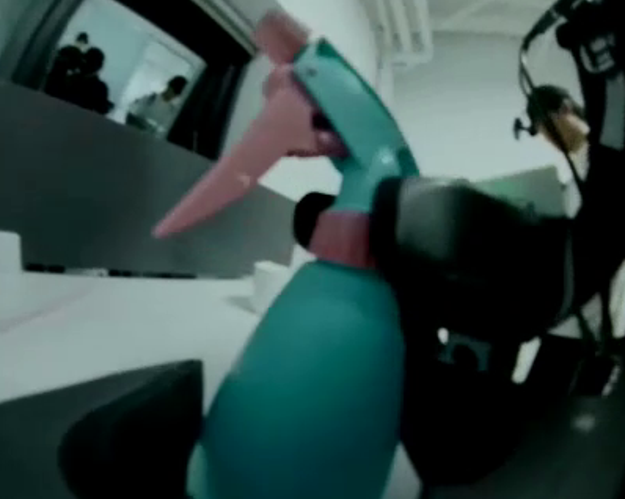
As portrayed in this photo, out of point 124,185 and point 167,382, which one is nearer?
point 167,382

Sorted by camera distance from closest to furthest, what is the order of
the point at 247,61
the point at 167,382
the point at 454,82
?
the point at 167,382
the point at 247,61
the point at 454,82

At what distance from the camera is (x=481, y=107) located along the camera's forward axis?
1560 millimetres

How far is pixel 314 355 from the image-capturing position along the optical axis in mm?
62

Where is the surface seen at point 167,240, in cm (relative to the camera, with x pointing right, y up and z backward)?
(-26.6, 1.5, -39.0)

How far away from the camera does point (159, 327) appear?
24.0 cm

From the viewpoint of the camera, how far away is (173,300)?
12.99 inches

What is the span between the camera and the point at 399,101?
1908mm

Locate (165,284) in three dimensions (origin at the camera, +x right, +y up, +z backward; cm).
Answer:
(-26.8, -6.6, -38.6)

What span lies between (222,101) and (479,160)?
182.3 cm

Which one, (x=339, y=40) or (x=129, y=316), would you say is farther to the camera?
(x=339, y=40)

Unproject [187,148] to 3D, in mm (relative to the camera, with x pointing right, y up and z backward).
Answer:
(-556, 457, -930)

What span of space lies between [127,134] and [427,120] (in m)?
2.182

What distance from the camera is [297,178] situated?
996mm

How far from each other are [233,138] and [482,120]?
1927 mm

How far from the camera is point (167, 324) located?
254 mm

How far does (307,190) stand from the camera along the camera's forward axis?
1091mm

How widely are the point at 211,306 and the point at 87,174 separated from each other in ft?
0.928

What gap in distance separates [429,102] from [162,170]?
2246mm

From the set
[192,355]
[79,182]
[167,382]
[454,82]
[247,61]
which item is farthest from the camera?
[454,82]

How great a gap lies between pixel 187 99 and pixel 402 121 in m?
1.758

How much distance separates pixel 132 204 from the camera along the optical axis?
1.064 ft

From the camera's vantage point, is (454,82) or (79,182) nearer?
(79,182)
